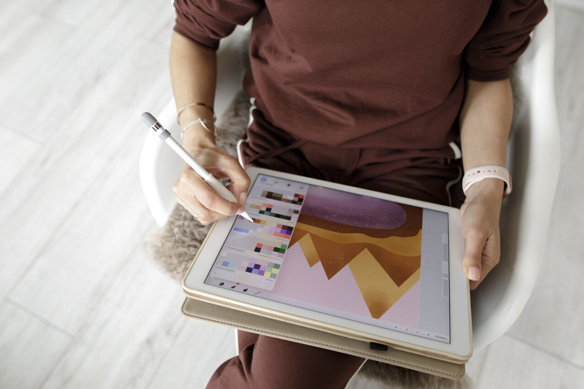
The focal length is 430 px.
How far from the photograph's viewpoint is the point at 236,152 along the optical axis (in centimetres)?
90

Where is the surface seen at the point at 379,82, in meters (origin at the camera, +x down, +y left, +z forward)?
(-0.17, -0.13, 0.65)

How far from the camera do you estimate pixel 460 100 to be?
0.70 metres

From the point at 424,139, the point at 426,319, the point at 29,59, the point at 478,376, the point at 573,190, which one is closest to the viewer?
the point at 426,319

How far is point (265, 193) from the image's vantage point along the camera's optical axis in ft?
2.12

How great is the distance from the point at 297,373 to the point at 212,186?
0.28 metres

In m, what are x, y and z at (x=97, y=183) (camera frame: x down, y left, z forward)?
(-0.03, 0.55, 1.22)

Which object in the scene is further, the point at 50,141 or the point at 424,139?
the point at 50,141

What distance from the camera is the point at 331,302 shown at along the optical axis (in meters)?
0.53

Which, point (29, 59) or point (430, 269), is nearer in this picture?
point (430, 269)

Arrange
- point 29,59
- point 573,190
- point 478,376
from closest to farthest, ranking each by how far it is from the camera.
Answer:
point 478,376
point 573,190
point 29,59

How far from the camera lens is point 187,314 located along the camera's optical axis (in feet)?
1.84

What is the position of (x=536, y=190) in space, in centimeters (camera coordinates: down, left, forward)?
(-1, -37, 64)

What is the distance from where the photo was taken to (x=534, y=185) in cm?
64

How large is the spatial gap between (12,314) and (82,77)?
0.77 meters

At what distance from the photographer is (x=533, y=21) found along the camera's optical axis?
599mm

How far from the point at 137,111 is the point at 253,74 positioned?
2.45 ft

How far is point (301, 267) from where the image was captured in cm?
56

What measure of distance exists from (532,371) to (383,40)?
0.85m

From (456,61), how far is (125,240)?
35.9 inches

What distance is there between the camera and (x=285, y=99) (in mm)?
714

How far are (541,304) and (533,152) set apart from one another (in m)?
0.56

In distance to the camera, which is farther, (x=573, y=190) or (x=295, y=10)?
(x=573, y=190)
